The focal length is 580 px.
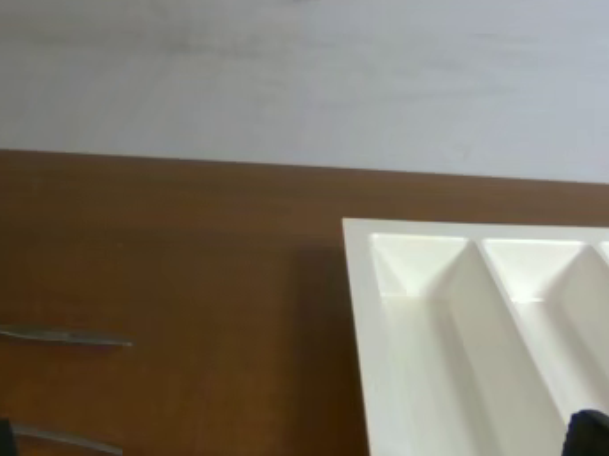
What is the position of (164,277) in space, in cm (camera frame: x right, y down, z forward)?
(-10.6, 3.7, 43.1)

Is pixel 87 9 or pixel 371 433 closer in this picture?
pixel 371 433

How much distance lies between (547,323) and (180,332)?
0.821 feet

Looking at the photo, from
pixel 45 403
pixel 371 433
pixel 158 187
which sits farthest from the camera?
pixel 158 187

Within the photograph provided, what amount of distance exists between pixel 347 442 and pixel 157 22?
0.448 metres

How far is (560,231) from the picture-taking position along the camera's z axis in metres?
0.402

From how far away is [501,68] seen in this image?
22.67 inches

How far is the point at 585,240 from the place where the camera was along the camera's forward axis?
0.394 m

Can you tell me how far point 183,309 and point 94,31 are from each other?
1.101ft

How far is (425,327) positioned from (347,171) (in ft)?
0.870

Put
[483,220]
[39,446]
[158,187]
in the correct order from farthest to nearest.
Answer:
[158,187] → [483,220] → [39,446]

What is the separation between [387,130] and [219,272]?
0.267 meters

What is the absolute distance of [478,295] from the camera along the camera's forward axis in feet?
1.188

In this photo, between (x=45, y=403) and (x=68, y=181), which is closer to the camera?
(x=45, y=403)

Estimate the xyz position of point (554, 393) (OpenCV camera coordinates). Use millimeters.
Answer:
(117, 78, 269)

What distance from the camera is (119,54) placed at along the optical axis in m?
0.585

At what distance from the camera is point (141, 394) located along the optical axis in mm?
326

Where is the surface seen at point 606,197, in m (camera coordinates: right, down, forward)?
(0.308, -0.031, 0.591)

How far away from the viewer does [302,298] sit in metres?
0.415

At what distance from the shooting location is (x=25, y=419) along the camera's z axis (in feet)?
1.003

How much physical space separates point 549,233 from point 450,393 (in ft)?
0.455

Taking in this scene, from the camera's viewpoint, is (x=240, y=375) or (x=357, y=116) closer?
(x=240, y=375)

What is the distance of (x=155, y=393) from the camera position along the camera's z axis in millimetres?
328
